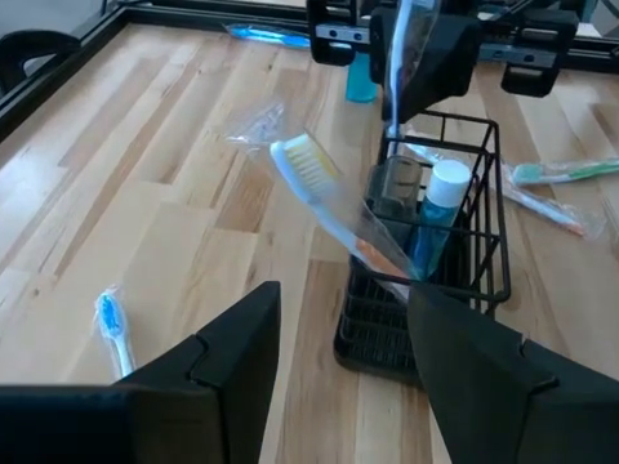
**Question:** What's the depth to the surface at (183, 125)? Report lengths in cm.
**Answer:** 44.2 cm.

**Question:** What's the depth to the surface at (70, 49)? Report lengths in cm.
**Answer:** 49.7 cm.

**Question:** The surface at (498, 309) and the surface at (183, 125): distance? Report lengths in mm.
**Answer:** 348 mm.

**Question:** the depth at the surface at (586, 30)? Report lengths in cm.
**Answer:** 66.6 cm.

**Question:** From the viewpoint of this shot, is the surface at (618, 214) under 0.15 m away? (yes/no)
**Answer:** No.

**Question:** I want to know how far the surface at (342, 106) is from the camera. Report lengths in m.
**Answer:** 0.485 m.

